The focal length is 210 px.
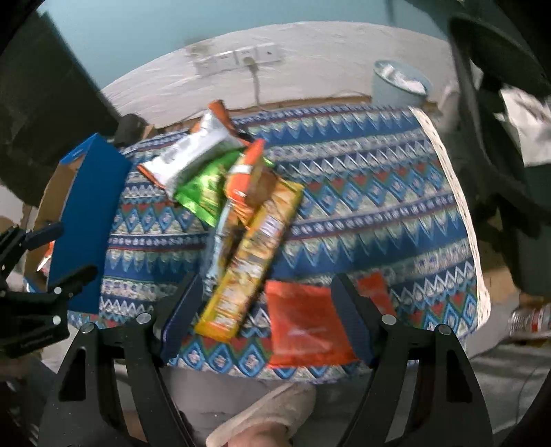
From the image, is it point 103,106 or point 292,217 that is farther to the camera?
point 103,106

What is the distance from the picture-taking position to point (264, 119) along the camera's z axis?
354 millimetres

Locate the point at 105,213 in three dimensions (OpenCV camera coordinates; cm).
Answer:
(-28.6, -1.7, 29.8)

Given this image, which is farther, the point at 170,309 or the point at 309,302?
the point at 309,302

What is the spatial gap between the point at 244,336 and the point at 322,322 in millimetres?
97

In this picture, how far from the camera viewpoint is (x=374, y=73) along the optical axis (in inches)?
21.44

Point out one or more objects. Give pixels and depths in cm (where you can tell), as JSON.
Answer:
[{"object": "bottle", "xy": [529, 319]}, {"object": "orange packet", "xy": [303, 323], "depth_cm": 20.1}, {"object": "long yellow pack", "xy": [255, 254], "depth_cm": 25.0}]

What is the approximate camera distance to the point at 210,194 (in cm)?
27.6

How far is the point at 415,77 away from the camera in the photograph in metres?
0.515

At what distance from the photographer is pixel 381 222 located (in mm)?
275

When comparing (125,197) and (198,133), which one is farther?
(125,197)

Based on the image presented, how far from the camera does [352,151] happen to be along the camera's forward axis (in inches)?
12.69

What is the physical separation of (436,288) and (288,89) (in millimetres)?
925

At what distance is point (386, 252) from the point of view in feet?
0.846

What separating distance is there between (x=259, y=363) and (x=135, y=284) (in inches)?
8.99

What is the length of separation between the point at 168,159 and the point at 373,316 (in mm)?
303

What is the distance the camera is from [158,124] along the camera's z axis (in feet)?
3.096

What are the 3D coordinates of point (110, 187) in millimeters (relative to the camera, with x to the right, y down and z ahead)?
(-286, -63, 307)
